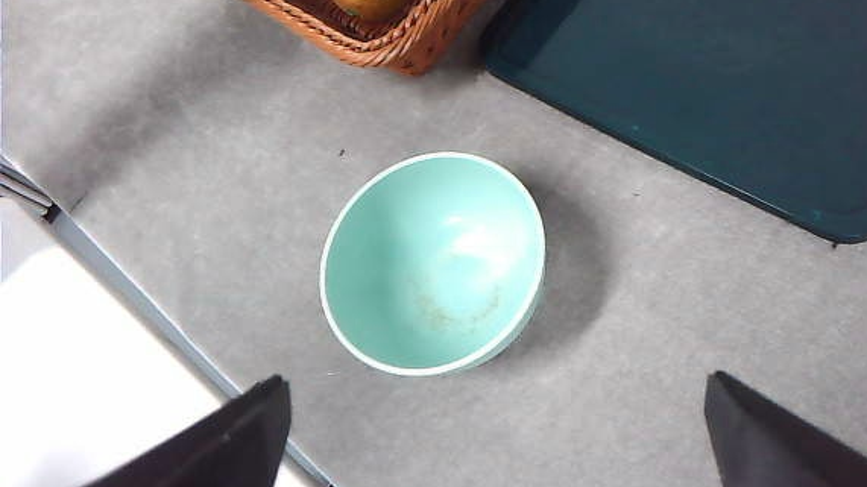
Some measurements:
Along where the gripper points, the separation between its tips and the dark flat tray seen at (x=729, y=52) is 30.7 centimeters.
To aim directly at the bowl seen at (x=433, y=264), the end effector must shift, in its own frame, down.
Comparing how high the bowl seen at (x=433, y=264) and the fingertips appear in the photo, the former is higher.
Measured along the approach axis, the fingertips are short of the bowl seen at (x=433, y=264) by 26.1 centimeters.
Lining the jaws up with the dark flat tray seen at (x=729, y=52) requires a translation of 13.5 centimeters to the right and 2.5 centimeters up.
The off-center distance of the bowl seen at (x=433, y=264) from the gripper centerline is 3.8 centimeters to the left.
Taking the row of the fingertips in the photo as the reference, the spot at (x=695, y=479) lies below it.
